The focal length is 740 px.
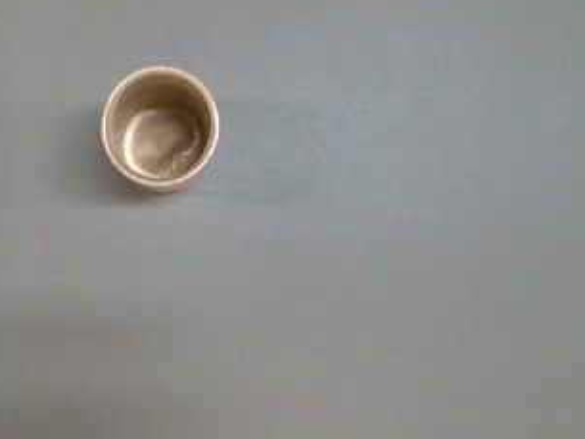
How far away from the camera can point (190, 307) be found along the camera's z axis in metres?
0.64

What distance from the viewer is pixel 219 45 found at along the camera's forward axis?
25.21 inches

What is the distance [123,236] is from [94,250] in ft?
0.09

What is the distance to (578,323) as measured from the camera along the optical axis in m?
0.69

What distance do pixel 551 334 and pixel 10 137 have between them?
1.645ft

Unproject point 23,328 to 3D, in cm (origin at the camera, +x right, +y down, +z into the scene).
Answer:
(-23.2, 9.4, 61.3)

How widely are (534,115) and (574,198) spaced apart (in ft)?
0.26

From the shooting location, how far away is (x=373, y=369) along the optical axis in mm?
662

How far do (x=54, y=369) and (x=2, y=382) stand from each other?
47 mm

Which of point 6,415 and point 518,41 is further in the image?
point 518,41

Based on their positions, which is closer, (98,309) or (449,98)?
(98,309)

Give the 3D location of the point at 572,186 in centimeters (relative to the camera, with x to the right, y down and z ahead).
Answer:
(23.8, -2.6, 68.9)

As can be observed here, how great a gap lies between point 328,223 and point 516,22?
23.2 centimetres

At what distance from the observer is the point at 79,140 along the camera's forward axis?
0.62m

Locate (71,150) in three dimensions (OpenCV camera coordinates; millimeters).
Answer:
(-188, -59, 620)

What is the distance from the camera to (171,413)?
2.080ft

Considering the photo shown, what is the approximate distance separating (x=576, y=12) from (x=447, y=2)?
0.11m

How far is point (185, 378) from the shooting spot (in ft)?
2.09

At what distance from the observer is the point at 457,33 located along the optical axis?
67.2 centimetres

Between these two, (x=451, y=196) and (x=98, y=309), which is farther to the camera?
(x=451, y=196)

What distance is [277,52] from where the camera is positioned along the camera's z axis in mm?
648
